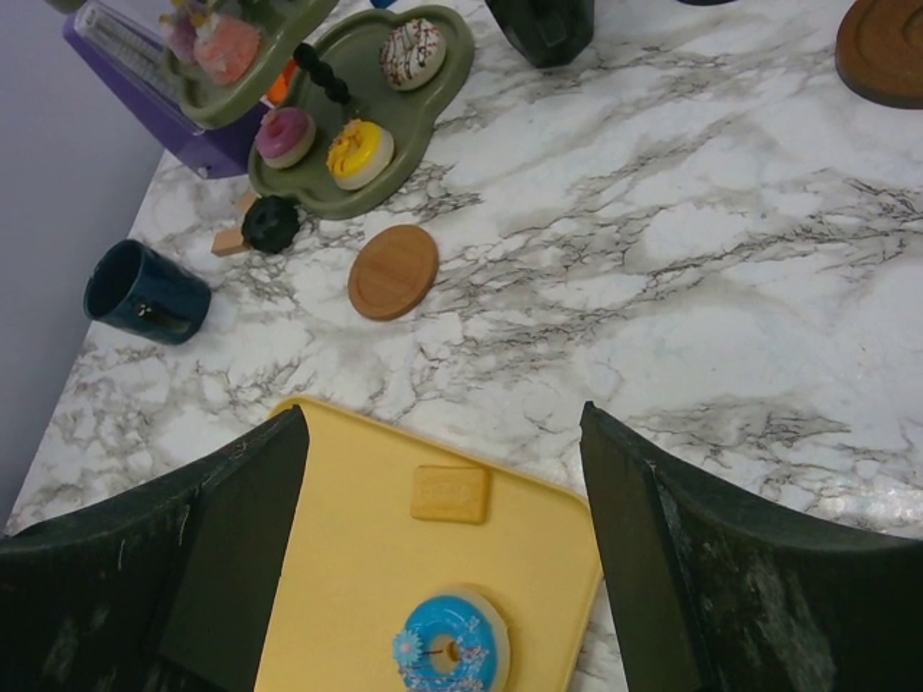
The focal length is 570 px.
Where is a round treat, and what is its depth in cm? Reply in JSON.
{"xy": [411, 56], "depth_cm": 54.0}
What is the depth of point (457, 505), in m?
0.374
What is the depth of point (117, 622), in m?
0.068
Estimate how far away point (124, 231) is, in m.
0.793
